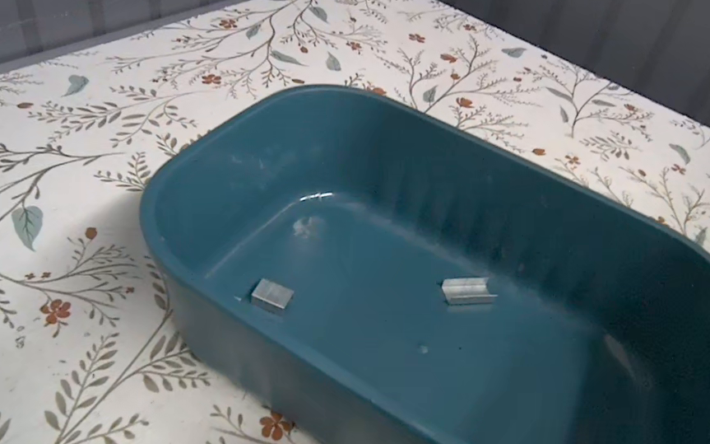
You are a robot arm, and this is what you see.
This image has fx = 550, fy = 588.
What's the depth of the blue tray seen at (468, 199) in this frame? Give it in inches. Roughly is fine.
12 in
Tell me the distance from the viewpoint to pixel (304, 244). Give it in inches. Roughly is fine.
12 in
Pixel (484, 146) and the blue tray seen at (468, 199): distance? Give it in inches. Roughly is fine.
1 in
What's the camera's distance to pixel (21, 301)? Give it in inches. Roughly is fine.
10 in
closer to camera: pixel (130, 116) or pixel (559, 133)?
pixel (130, 116)
